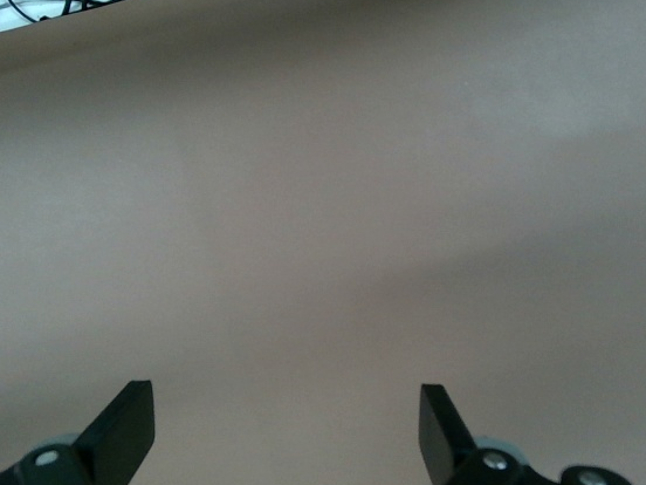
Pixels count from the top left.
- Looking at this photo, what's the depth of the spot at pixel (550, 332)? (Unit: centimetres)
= 57.4
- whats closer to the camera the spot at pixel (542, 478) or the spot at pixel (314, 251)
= spot at pixel (542, 478)
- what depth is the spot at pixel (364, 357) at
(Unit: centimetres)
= 56.6
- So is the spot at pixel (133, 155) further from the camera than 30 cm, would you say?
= yes
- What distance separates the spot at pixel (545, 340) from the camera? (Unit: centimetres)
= 57.5
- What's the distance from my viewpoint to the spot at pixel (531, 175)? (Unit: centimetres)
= 55.1
